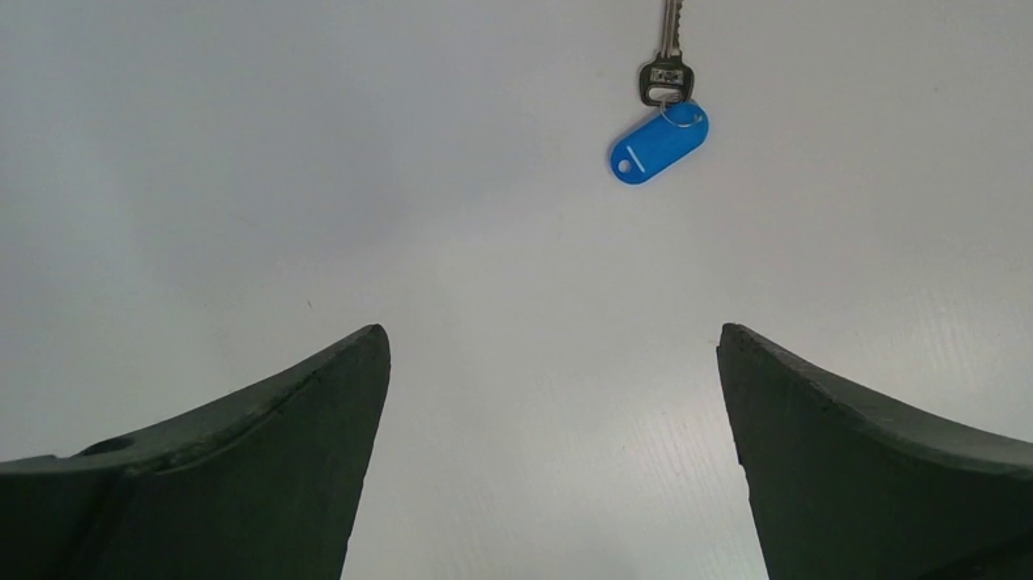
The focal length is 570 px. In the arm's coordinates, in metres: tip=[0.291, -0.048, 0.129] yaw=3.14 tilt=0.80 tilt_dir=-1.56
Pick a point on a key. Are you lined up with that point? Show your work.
Key: at (665, 72)
Where the gripper would land if lowered vertically: (559, 284)
Gap right in the picture ≈ 0.050 m
Gap up in the picture ≈ 0.099 m
Picture right, in the arm's axes = (cos(yaw), sin(yaw)) = (cos(3.14), sin(3.14)) = (-1.000, 0.002)
Picture up, in the arm's axes = (-sin(yaw), cos(yaw)) = (-0.002, -1.000)
Move = gap right * picture right + gap up * picture up = 0.050 * (-1.000, 0.002) + 0.099 * (-0.002, -1.000) = (-0.050, -0.099) m
Goal = tip + move = (0.291, -0.048) + (-0.050, -0.099) = (0.241, -0.147) m
Length of the move = sqrt((-0.050)^2 + (-0.099)^2) = 0.111 m
Lined up (within 0.02 m)? 0.111 >= 0.02, so no
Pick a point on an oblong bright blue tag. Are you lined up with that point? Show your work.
Oblong bright blue tag: at (658, 145)
Where the gripper would land if lowered vertically: (559, 284)
Gap right in the picture ≈ 0.046 m
Gap up in the picture ≈ 0.065 m
Picture right, in the arm's axes = (cos(yaw), sin(yaw)) = (cos(3.14), sin(3.14)) = (-1.000, 0.002)
Picture up, in the arm's axes = (-sin(yaw), cos(yaw)) = (-0.002, -1.000)
Move = gap right * picture right + gap up * picture up = 0.046 * (-1.000, 0.002) + 0.065 * (-0.002, -1.000) = (-0.046, -0.065) m
Goal = tip + move = (0.291, -0.048) + (-0.046, -0.065) = (0.245, -0.113) m
Length of the move = sqrt((-0.046)^2 + (-0.065)^2) = 0.080 m
Lined up (within 0.02 m)? 0.080 >= 0.02, so no
